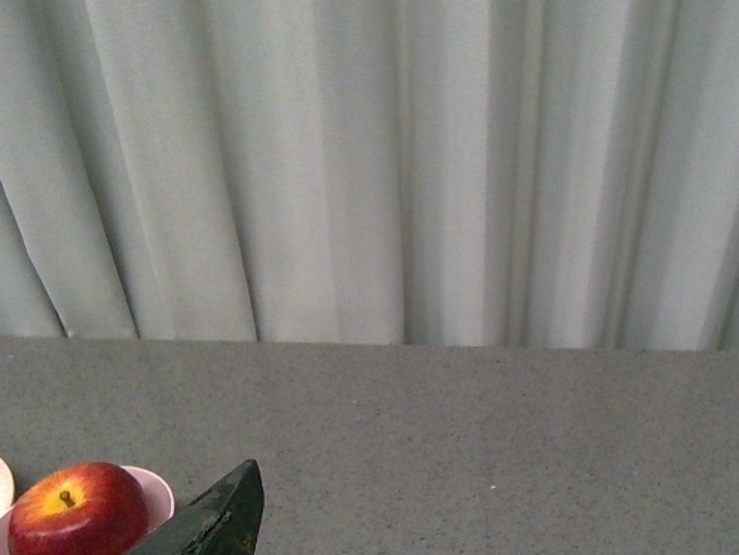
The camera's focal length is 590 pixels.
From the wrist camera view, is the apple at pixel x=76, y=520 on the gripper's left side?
yep
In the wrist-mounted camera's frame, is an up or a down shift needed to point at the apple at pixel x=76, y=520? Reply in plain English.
Needs to go down.
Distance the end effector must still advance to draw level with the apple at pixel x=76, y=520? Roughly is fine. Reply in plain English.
Around 7 inches to go.
